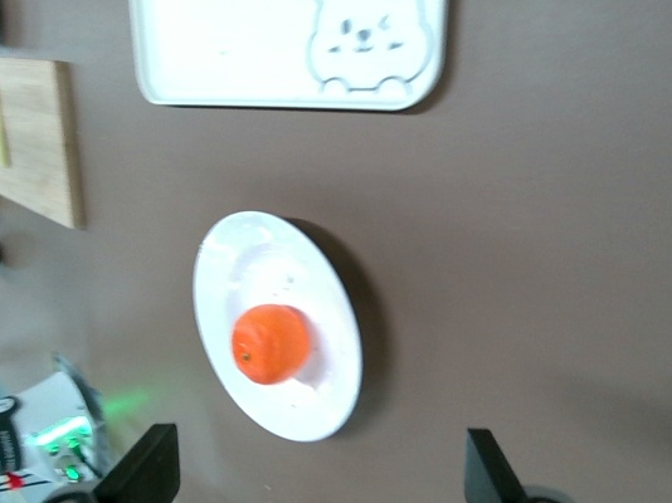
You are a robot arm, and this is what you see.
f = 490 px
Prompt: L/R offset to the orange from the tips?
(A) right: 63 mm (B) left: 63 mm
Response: B

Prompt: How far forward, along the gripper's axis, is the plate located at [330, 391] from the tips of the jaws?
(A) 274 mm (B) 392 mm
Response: A

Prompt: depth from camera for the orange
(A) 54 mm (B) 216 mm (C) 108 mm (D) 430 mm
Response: D

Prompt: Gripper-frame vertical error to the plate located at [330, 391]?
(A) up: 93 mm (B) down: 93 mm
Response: B

